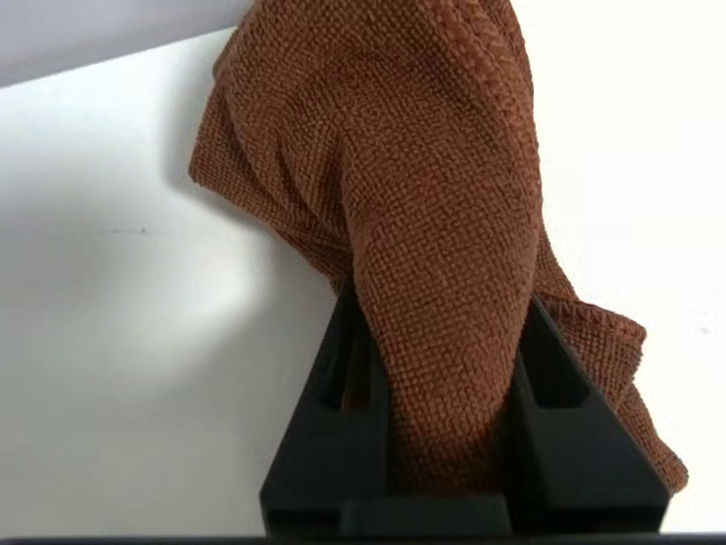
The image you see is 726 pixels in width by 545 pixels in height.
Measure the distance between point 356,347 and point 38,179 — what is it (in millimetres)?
110

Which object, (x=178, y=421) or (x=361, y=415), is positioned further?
(x=178, y=421)

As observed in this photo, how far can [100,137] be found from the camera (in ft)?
0.47

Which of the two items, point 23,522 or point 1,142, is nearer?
point 23,522

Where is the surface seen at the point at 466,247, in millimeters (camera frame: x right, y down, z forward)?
(17, -4, 78)

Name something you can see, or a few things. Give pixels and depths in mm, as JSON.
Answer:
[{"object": "cloth", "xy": [435, 227], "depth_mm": 80}]

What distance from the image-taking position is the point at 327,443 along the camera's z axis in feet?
0.23

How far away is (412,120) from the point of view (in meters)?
0.09

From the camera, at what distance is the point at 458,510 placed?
0.181 ft

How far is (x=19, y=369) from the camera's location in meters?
0.13

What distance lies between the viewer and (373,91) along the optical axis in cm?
9.2

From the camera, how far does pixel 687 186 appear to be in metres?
0.16

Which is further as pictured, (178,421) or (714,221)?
(714,221)

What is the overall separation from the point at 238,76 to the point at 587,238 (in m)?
0.11

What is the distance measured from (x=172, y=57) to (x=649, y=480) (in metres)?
0.16

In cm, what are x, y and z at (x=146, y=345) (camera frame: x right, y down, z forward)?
(-5.8, 1.9, 13.3)

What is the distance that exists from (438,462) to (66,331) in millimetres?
107

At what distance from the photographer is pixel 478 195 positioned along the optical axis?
8.0cm
